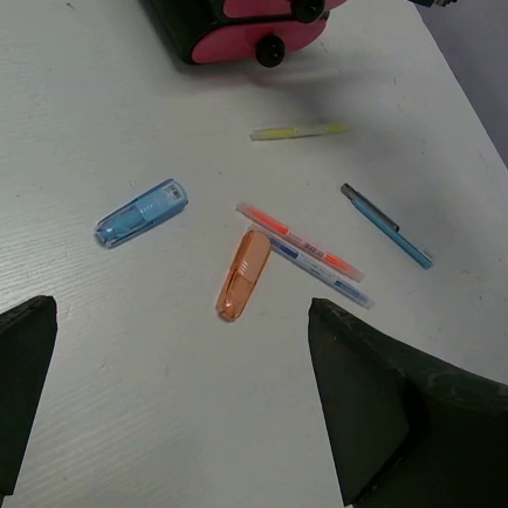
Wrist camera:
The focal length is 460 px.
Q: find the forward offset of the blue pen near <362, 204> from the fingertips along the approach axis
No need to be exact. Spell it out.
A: eleven inches
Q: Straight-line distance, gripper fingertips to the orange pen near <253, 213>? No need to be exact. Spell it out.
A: eleven inches
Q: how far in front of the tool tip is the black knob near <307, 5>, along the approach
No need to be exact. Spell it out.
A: fourteen inches
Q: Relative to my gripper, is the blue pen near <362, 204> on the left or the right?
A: right
